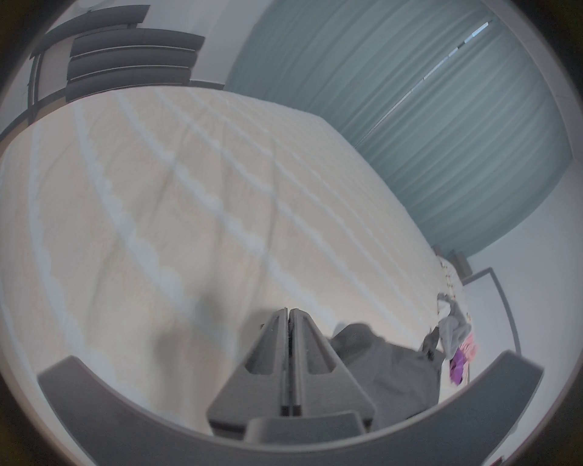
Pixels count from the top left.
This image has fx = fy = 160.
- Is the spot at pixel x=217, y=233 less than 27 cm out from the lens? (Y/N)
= Y
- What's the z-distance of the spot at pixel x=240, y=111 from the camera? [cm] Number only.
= 29.5
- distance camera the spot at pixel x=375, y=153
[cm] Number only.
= 116.7
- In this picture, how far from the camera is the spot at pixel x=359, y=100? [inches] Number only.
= 38.8
